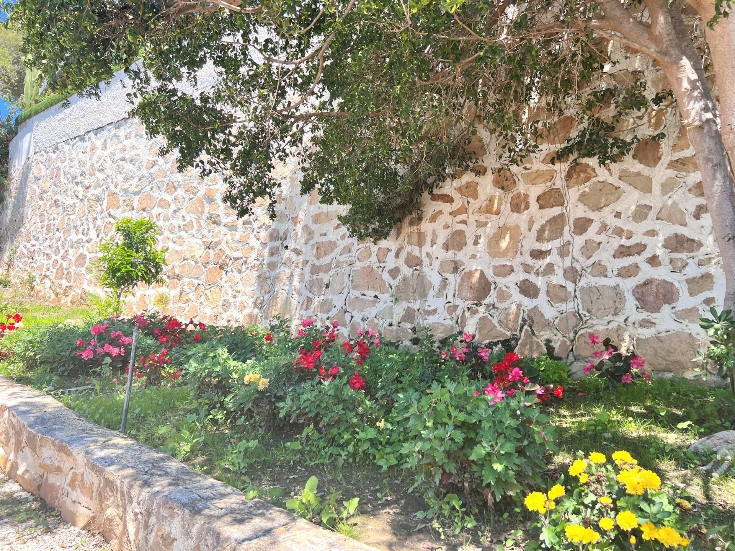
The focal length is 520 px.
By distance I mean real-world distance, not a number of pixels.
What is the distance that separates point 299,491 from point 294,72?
3.07m

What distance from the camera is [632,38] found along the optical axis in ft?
9.51

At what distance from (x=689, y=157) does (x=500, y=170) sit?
4.37ft

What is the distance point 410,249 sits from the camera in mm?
5090

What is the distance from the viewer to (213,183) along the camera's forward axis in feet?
23.2

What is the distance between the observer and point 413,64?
9.62 feet

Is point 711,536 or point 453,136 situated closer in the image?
point 711,536

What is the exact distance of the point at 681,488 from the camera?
82.5 inches

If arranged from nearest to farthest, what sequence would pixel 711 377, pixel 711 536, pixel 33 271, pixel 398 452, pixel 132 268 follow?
pixel 711 536 → pixel 398 452 → pixel 711 377 → pixel 132 268 → pixel 33 271

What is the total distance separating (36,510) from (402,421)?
6.28 ft

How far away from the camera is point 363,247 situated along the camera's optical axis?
5523mm

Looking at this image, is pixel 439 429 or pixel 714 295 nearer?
pixel 439 429

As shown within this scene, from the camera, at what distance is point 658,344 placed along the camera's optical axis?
348 cm

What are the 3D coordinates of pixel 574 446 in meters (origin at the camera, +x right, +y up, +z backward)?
(1.03, -0.85, -2.57)

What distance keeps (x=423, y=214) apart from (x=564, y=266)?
1518 mm

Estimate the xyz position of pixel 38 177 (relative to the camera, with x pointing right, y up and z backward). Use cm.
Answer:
(-646, 192, -1014)

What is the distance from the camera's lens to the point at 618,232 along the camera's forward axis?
3764 millimetres

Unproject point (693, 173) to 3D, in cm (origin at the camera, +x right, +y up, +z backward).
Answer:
(218, 68, -345)

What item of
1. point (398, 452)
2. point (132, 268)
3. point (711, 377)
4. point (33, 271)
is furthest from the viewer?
point (33, 271)

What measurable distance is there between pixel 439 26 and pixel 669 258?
220 centimetres

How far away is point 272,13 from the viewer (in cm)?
303

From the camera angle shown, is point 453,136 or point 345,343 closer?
point 345,343

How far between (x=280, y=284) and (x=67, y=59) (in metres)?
3.31
